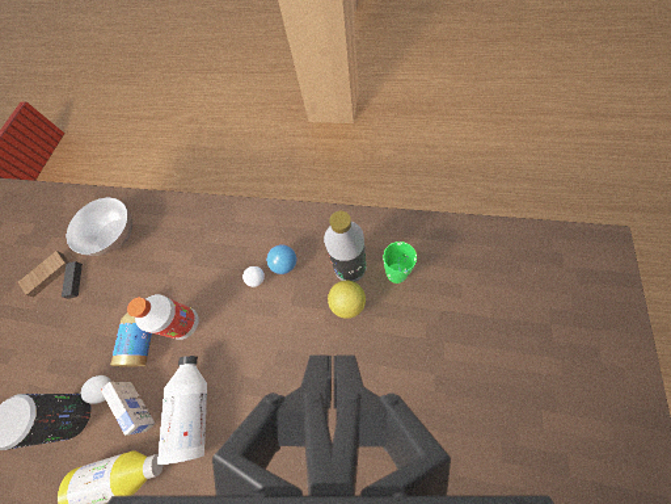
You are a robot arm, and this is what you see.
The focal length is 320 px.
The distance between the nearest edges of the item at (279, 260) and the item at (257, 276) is 1.5 centimetres.
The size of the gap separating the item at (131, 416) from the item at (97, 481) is 2.4 centimetres.
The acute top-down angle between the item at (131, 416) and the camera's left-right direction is 46°.
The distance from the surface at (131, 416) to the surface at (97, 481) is 8.8 centimetres.
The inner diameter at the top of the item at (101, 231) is 13.1 centimetres.
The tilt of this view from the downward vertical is 24°.
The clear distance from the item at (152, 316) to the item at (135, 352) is 1.7 centimetres.
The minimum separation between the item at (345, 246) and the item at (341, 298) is 0.8 centimetres.
